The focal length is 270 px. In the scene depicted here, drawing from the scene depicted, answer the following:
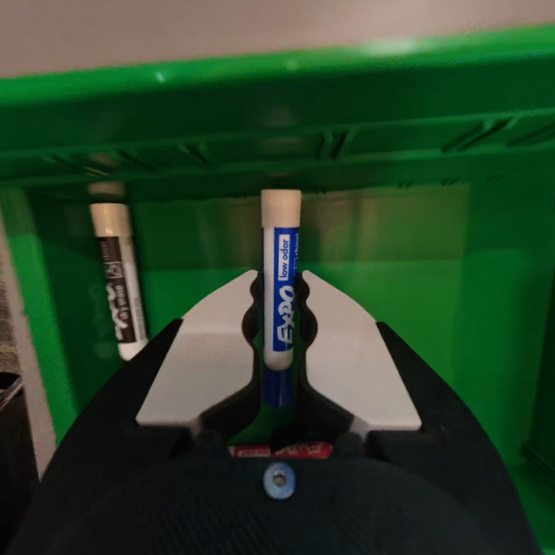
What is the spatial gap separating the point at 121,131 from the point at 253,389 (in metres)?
0.08

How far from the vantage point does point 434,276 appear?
0.16 metres

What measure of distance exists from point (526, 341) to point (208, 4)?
0.26 m

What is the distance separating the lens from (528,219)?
153 millimetres

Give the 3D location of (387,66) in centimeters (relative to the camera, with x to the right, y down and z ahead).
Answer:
(2.3, -4.4, 6.0)

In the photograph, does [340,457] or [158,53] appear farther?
[158,53]

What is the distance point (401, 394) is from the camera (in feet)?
0.23

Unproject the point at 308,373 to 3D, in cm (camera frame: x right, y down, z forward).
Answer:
(0.9, 2.7, 7.5)

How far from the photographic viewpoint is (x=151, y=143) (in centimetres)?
8.8

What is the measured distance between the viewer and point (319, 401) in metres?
0.07

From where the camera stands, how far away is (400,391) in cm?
7.0

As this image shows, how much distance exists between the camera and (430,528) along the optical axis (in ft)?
0.14

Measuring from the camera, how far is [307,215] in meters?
0.16

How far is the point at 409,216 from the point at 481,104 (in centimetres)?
8.7

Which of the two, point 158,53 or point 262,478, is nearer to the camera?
point 262,478

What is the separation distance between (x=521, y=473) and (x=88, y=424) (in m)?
0.25

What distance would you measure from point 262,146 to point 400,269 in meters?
0.11

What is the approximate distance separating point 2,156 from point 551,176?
243mm

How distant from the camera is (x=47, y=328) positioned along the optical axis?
0.443 feet

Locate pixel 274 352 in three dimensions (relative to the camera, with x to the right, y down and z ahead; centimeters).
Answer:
(-0.1, 4.0, 14.0)
